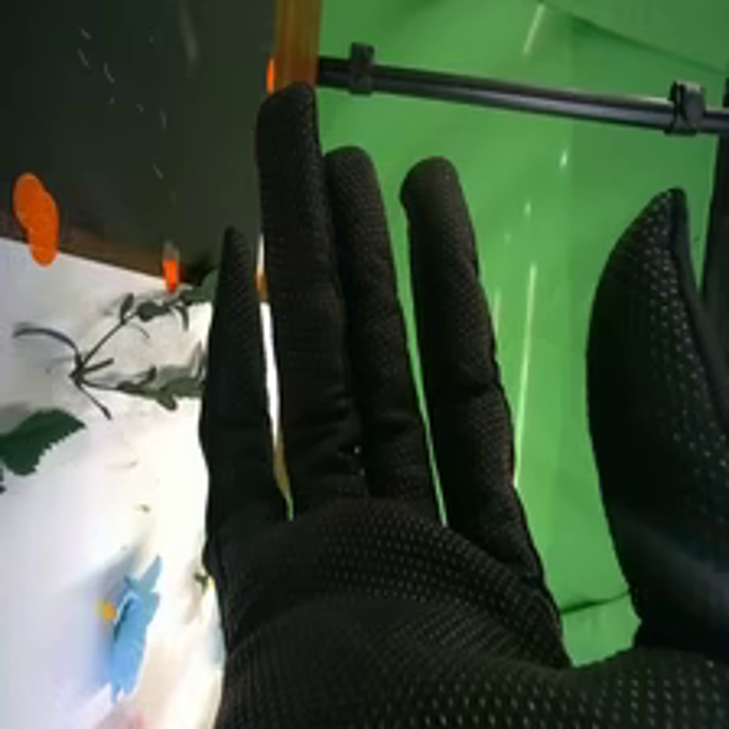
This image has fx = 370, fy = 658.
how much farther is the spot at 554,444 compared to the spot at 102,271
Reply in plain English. Approximately 106 centimeters.
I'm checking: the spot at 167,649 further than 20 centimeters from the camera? Yes.
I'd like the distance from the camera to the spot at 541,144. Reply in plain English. The camera is 113 centimeters from the spot at 541,144.
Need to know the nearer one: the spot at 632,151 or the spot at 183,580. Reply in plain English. It's the spot at 183,580.
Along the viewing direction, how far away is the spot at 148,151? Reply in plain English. Roughly 22 centimeters.
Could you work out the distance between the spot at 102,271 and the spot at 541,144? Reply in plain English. My estimate is 121 centimeters.
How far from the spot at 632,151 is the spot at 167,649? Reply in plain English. 136 centimeters
